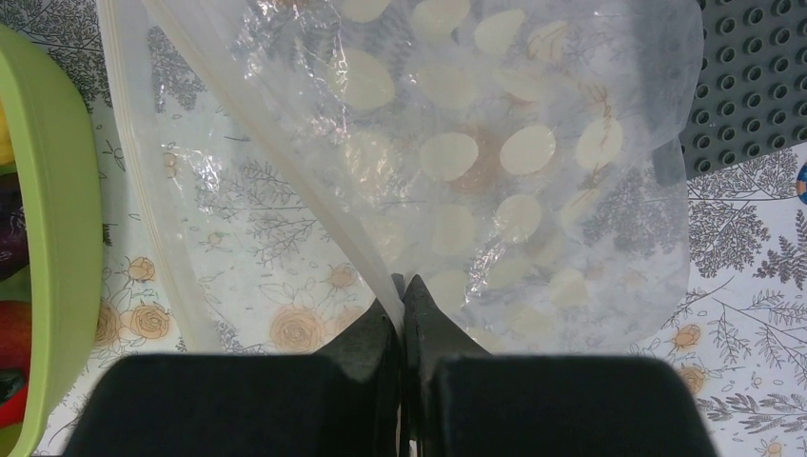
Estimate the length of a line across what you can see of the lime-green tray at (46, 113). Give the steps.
Physical span ≈ 19.3 cm
Edges: (51, 61), (51, 411)
Span in the image = 411 - 61 = 350 px
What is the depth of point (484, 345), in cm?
30.5
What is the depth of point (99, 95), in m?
0.257
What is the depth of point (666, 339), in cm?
30.7
